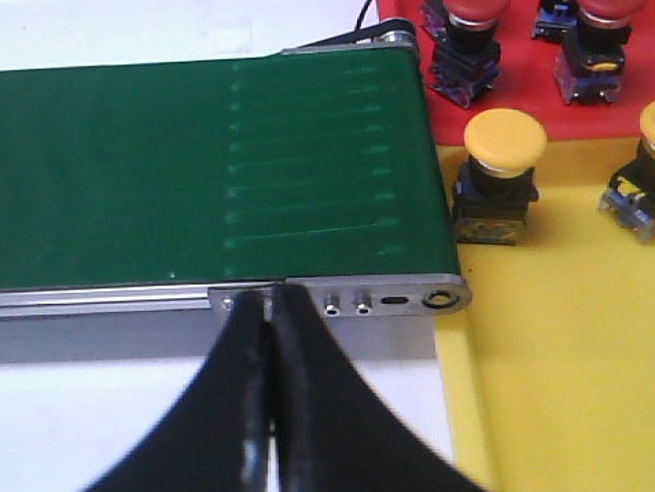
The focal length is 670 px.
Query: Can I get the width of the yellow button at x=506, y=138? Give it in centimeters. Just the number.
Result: 3.5
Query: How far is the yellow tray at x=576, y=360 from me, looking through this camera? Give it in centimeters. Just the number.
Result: 32.6
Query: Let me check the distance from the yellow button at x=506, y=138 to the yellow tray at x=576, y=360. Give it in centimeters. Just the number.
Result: 11.2
